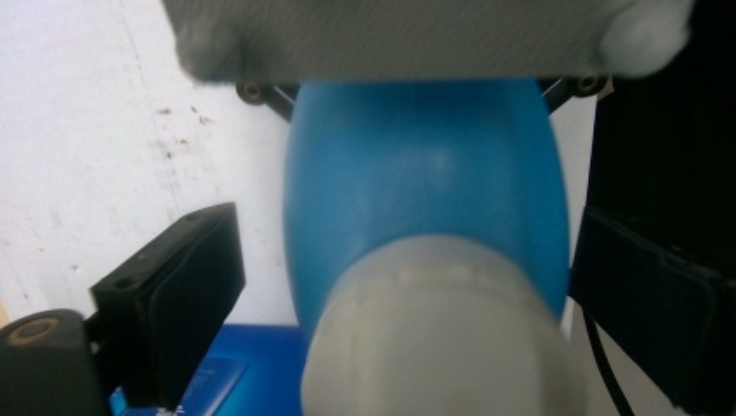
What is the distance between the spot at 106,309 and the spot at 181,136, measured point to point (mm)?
~241 millimetres
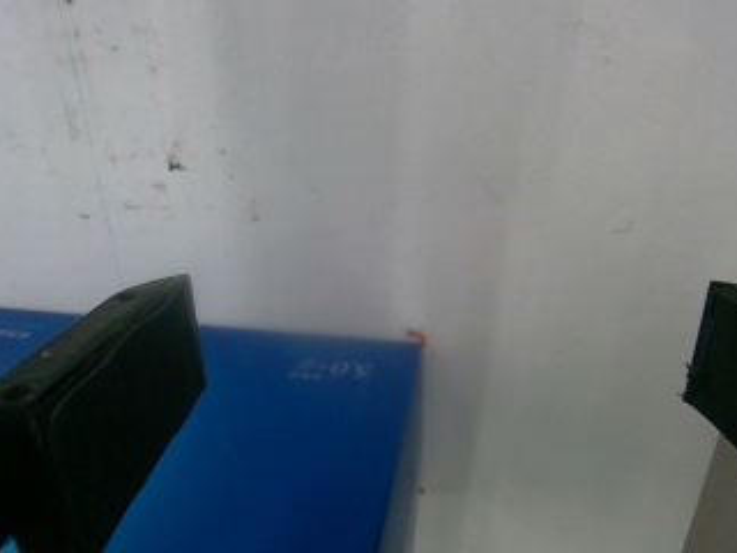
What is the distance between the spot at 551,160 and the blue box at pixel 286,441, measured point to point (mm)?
~148 millimetres
